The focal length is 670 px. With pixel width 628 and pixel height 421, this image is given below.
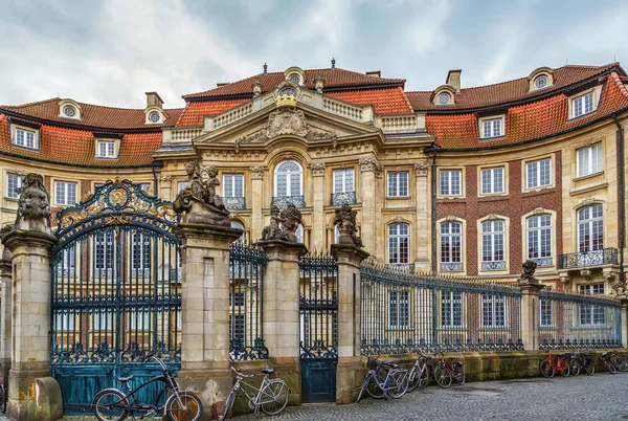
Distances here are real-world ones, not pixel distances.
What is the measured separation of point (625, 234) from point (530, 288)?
11.6 metres

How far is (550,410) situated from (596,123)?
21084 mm

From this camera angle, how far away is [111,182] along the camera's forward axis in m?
13.2

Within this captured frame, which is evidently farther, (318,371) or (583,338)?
(583,338)

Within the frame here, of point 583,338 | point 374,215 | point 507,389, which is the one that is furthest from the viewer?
point 374,215

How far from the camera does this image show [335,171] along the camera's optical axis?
35156 millimetres

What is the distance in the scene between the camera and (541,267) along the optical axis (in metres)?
33.0

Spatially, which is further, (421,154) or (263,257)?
(421,154)

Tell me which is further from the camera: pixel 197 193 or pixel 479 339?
pixel 479 339

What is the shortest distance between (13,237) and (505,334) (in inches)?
545

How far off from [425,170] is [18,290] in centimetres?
2581

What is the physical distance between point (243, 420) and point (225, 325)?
171cm

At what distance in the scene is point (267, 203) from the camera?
117 feet

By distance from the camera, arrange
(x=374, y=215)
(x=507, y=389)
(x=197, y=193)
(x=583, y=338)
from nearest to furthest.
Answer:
1. (x=197, y=193)
2. (x=507, y=389)
3. (x=583, y=338)
4. (x=374, y=215)

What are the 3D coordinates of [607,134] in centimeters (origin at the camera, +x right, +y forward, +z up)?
(1348, 3055, 348)

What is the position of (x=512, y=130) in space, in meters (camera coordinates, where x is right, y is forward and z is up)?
(10.47, 35.12, 4.23)

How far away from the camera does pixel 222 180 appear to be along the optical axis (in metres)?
35.6

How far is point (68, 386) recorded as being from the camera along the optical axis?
1260 centimetres

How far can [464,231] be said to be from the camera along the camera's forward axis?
35.4 m

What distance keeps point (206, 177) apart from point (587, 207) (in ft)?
61.7

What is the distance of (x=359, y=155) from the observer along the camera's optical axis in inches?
1352

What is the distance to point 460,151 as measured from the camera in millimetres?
35312

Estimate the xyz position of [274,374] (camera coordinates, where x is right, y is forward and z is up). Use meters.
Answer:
(-0.76, 12.95, -3.19)
